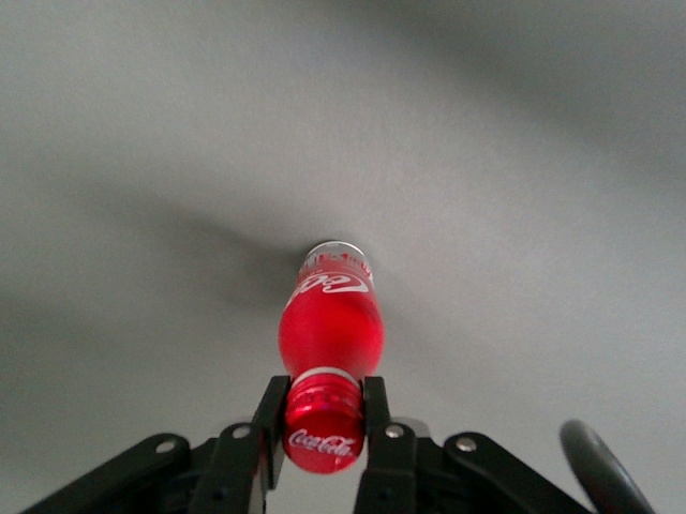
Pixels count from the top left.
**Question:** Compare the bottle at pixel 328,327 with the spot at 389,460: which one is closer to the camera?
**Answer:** the spot at 389,460

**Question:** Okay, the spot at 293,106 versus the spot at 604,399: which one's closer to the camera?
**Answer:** the spot at 293,106

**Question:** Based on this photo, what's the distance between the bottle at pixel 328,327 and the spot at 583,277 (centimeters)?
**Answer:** approximately 23.1 cm

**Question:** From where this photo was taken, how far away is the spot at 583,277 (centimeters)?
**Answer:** approximately 30.9 cm

